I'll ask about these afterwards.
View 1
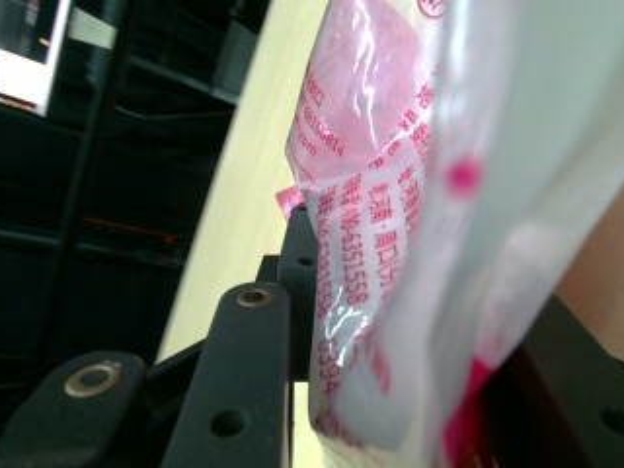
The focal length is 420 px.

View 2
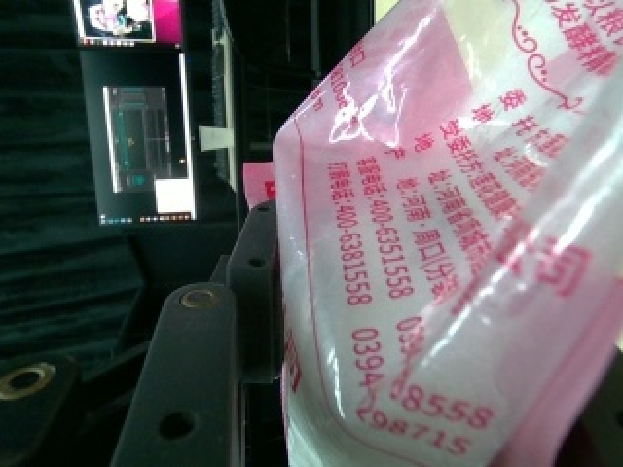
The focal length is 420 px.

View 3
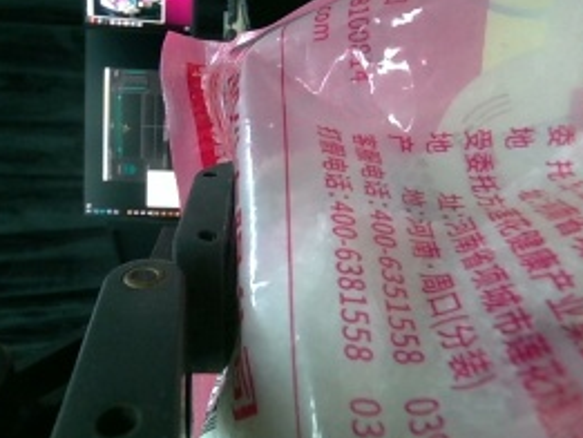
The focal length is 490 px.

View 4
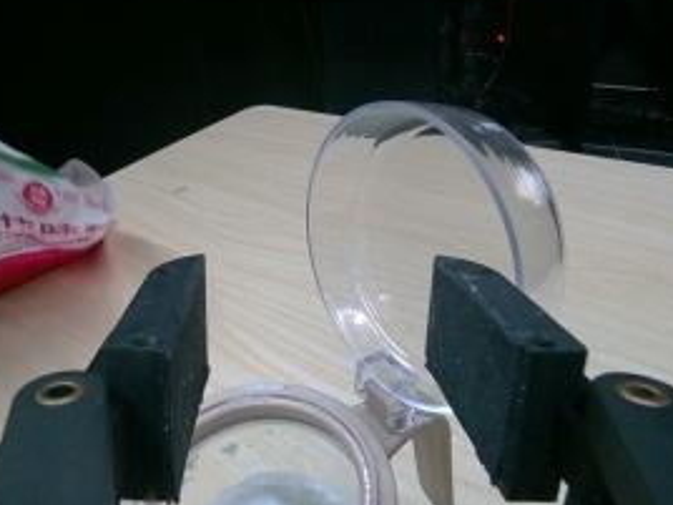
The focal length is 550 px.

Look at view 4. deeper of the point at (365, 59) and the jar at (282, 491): point at (365, 59)
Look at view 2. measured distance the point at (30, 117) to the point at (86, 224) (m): 0.62
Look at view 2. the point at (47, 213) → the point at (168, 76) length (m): 1.09
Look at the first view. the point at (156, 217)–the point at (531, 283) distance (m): 1.92
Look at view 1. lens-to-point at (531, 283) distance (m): 0.07
